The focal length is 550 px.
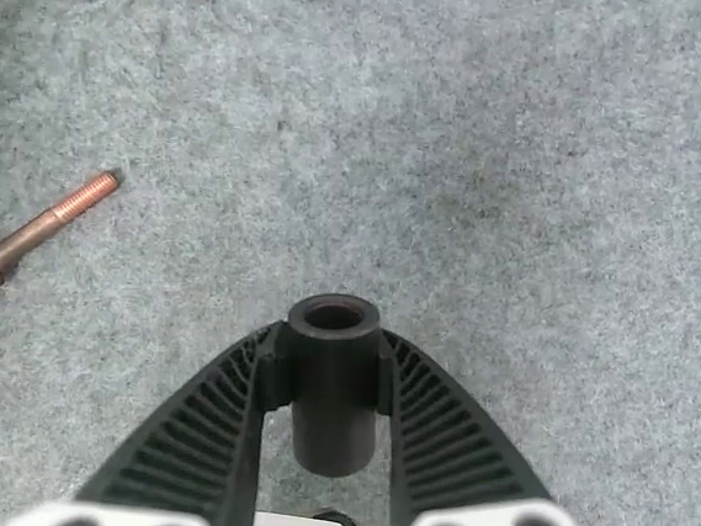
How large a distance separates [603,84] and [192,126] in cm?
20.6

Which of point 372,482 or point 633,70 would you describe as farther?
point 633,70

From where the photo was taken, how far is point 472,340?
265 millimetres

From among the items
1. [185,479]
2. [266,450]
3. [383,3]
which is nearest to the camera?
[185,479]

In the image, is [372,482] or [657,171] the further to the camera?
[657,171]

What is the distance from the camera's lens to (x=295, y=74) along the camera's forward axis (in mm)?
270

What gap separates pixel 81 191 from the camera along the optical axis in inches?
9.96

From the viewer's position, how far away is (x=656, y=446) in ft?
0.877

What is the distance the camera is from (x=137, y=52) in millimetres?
267

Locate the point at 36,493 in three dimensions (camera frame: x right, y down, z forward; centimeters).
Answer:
(-13.7, 10.0, 24.8)

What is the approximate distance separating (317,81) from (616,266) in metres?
0.174

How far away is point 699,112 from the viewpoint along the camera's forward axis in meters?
0.283

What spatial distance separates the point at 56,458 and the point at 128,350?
2.17 inches

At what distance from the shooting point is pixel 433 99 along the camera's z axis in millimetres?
274

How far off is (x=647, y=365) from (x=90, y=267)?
0.880ft

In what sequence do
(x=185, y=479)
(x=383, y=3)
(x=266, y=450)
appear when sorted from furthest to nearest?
(x=383, y=3)
(x=266, y=450)
(x=185, y=479)

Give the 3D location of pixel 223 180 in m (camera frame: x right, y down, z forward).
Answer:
(-0.060, -0.039, 0.264)

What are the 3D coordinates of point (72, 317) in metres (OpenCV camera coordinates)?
(-0.125, 0.024, 0.255)

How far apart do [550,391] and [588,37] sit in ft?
0.590

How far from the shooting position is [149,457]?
0.088 metres

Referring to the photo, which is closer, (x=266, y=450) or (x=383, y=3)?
(x=266, y=450)

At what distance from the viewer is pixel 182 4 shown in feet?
0.886

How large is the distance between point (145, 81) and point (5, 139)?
2.70 inches
